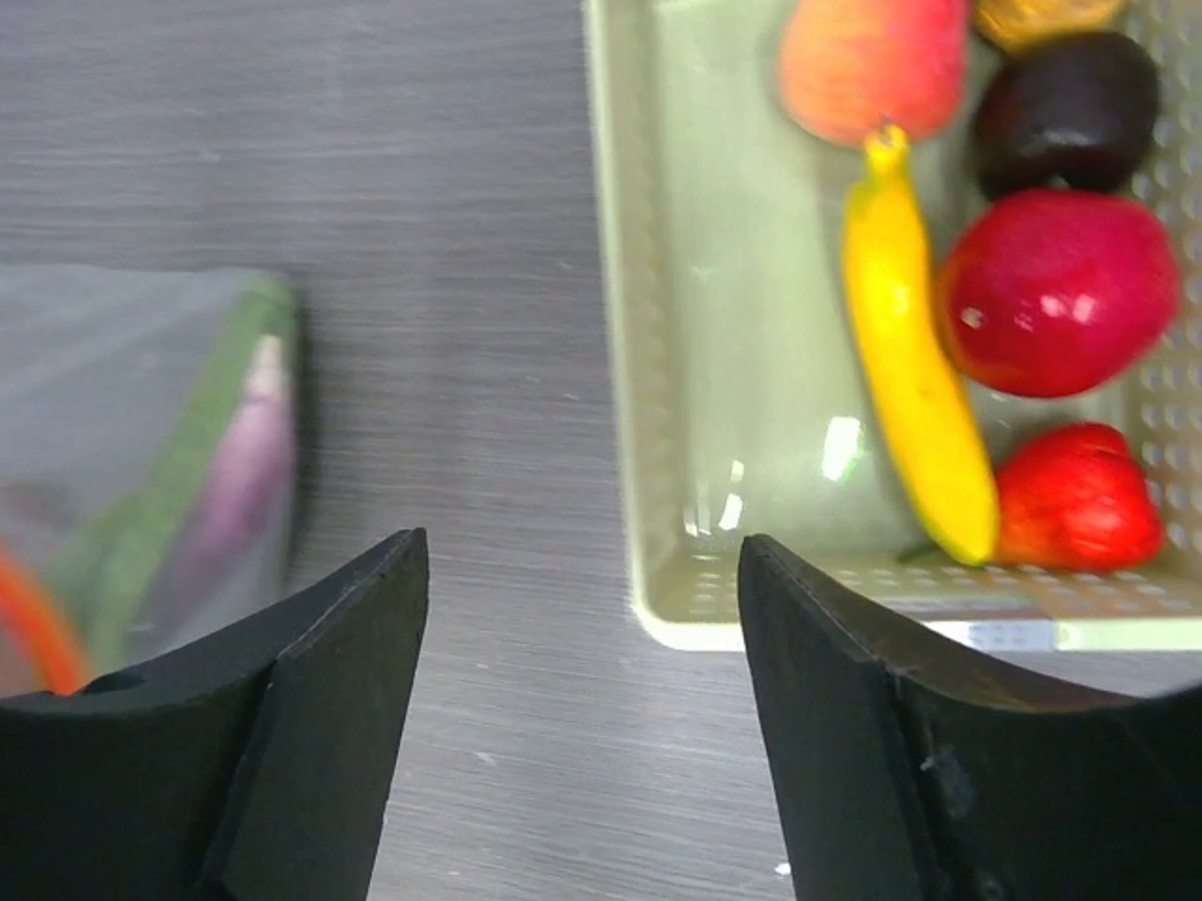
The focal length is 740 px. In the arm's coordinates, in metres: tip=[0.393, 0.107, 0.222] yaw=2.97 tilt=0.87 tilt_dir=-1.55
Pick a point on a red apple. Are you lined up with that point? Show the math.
Red apple: at (1058, 290)
Going straight down, the gripper lands at: (682, 486)
Error right in the picture ≈ 0.134 m
Error up in the picture ≈ 0.072 m
Picture right, in the arm's axes = (cos(yaw), sin(yaw)) = (cos(2.97), sin(2.97)) = (-0.985, 0.171)
Picture up, in the arm's axes = (-sin(yaw), cos(yaw)) = (-0.171, -0.985)
Move = error right × picture right + error up × picture up = 0.134 × (-0.985, 0.171) + 0.072 × (-0.171, -0.985) = (-0.144, -0.048) m
Target = tip + move = (0.393, 0.107) + (-0.144, -0.048) = (0.249, 0.059) m
Distance to move = √((-0.144)² + (-0.048)²) = 0.152 m
Lined up (within 0.02 m)? 0.152 ≥ 0.02, so no
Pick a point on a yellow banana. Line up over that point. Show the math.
Yellow banana: at (921, 402)
Going straight down, the gripper lands at: (682, 486)
Error right in the picture ≈ 0.098 m
Error up in the picture ≈ 0.036 m
Picture right, in the arm's axes = (cos(yaw), sin(yaw)) = (cos(2.97), sin(2.97)) = (-0.985, 0.171)
Picture up, in the arm's axes = (-sin(yaw), cos(yaw)) = (-0.171, -0.985)
Move = error right × picture right + error up × picture up = 0.098 × (-0.985, 0.171) + 0.036 × (-0.171, -0.985) = (-0.103, -0.019) m
Target = tip + move = (0.393, 0.107) + (-0.103, -0.019) = (0.290, 0.088) m
Distance to move = √((-0.103)² + (-0.019)²) = 0.105 m
Already lined up (within 0.02 m)? 0.105 ≥ 0.02, so no
